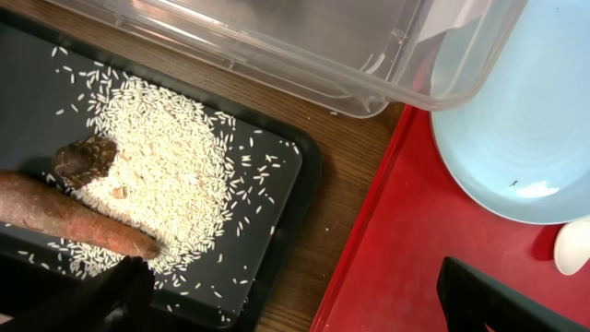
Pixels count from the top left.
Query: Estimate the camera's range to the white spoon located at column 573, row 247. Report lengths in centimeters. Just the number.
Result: 23.1
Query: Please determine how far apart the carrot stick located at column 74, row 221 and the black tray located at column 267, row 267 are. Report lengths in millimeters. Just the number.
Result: 141
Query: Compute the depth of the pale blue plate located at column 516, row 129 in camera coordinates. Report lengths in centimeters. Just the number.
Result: 22.5
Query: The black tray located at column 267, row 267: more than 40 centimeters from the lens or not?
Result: No
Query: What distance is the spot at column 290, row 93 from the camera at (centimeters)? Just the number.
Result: 21.9
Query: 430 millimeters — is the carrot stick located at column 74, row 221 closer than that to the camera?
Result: Yes
